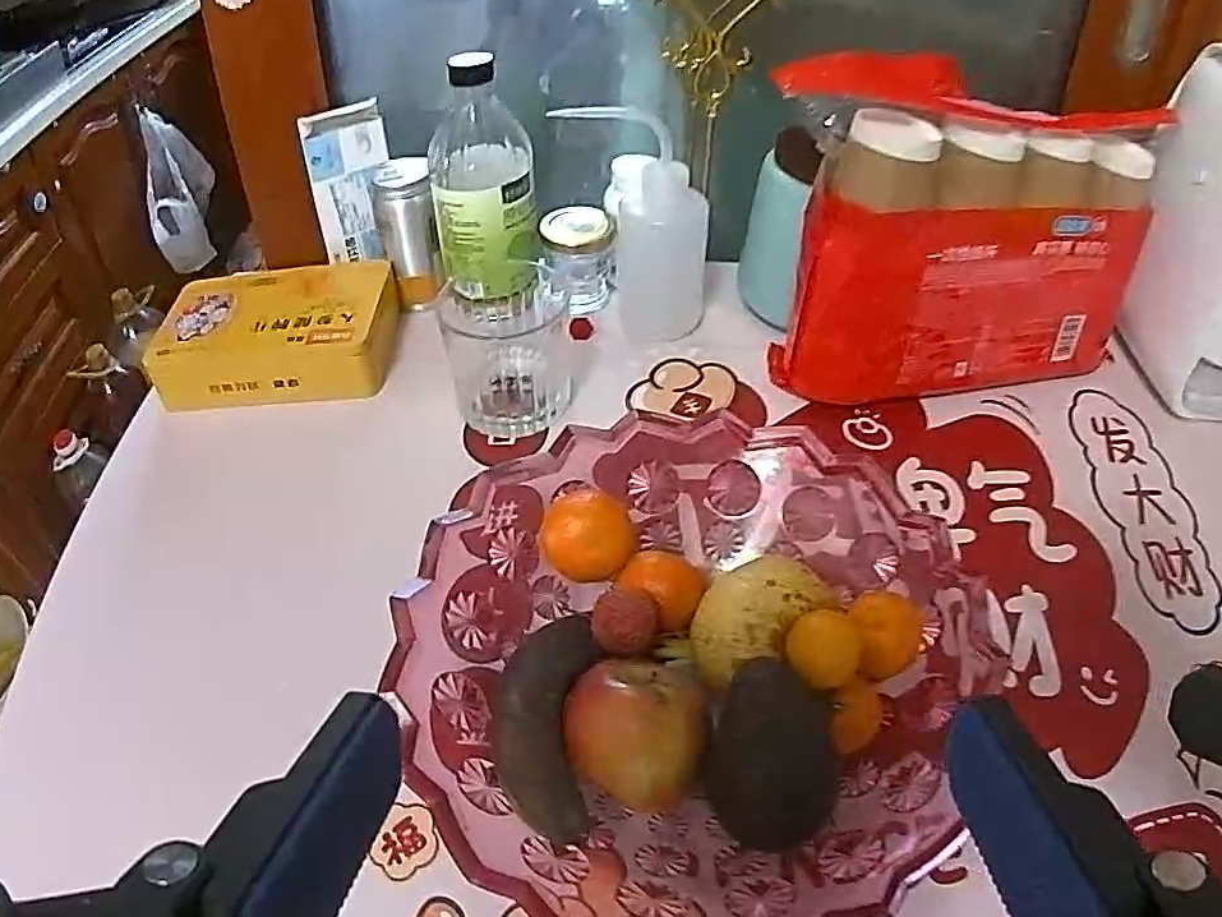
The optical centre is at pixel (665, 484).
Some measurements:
(1) Taking the camera as the origin, where is the yellowish pear? Express it as x, y, z in mm along x right, y down, z forward.
Solution: [40, 56, 343]
(2) Measured from the camera, what are the coordinates of the apple along x right, y down, z forward? Please use mm.
Solution: [-10, 97, 307]
(3) With the camera at the origin and axes x right, y down, z forward, what are the coordinates of the red lychee in mm?
Solution: [-17, 56, 349]
(4) Along the camera axes (x right, y down, z forward), how far is the dark avocado from the camera in each direction? Give signed values in mm.
Solution: [43, 108, 297]
